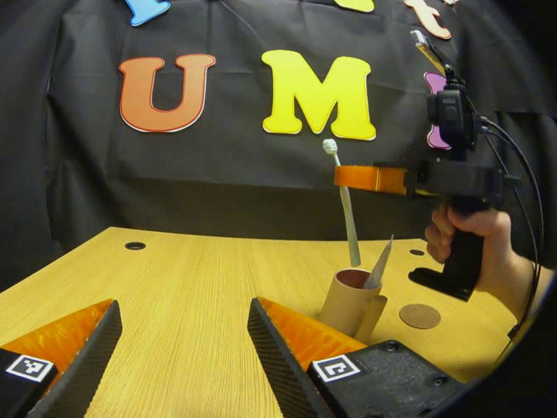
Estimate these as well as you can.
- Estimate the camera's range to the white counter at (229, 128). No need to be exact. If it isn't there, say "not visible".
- not visible
- Give the pixel coordinates of the tabletop. If it isn't there, say "not visible".
- (176, 291)
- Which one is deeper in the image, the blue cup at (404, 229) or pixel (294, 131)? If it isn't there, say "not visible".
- not visible
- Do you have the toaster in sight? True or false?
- false
- Identify whichever of pixel (193, 297) and the cup lies farther from the camera. If it isn't there, say "not visible".
- pixel (193, 297)
